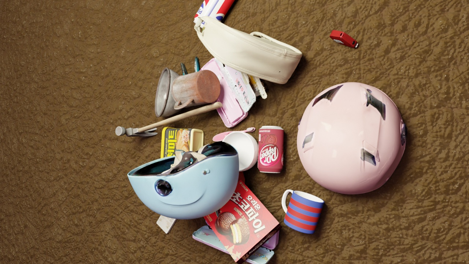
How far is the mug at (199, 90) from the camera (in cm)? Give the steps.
Opposite edges: (171, 93), (220, 84)
True size: about 13.1 cm
Size in pixels = sqrt((220 - 171)^2 + (93 - 84)^2) = 50 px
Focal length: about 340 px
Depth = focal length * true size / size in pixels = 340 * 13.1 / 50 = 89.1 cm
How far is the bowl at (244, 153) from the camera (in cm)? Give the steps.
Opposite edges: (231, 131), (251, 167)
True size: about 10.8 cm
Size in pixels = sqrt((251 - 231)^2 + (167 - 131)^2) = 41 px
Depth = focal length * true size / size in pixels = 340 * 10.8 / 41 = 89.6 cm
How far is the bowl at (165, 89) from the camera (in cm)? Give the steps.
Opposite edges: (167, 67), (166, 116)
True size: about 14.3 cm
Size in pixels = sqrt((167 - 166)^2 + (116 - 67)^2) = 49 px
Depth = focal length * true size / size in pixels = 340 * 14.3 / 49 = 99.2 cm
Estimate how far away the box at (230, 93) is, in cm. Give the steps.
Opposite edges: (213, 58), (243, 119)
True size: about 18.6 cm
Size in pixels = sqrt((243 - 213)^2 + (119 - 58)^2) = 68 px
Depth = focal length * true size / size in pixels = 340 * 18.6 / 68 = 93.0 cm
